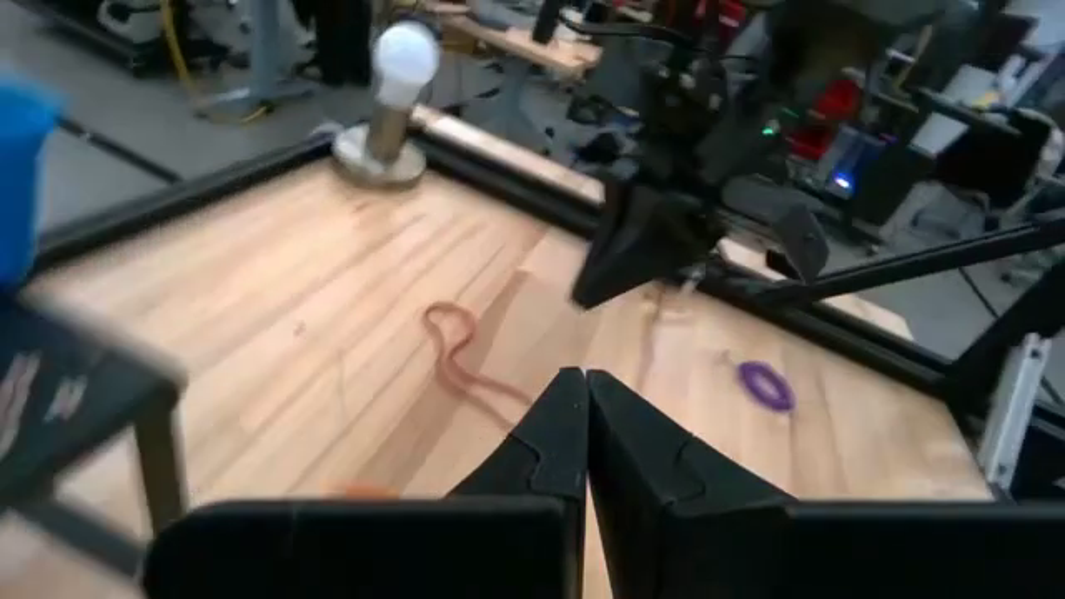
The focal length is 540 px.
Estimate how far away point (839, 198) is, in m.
3.677
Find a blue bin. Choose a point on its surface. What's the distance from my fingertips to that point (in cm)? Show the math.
Where the fingertips would meet: at (586, 398), depth ~ 11.0 cm
Blue bin: at (27, 108), depth ~ 14.9 cm
Ahead = object depth - fingertip depth = 14.9 - 11.0 = 3.9 cm
Right of the fingertips ~ -15.2 cm
Down from the fingertips ~ -7.4 cm
Total distance = sqrt(ahead**2 + right**2 + down**2) = sqrt(3.9**2 + (-15.2)**2 + (-7.4)**2) = 17.3 cm
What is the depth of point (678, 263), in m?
0.307
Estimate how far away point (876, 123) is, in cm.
348.3
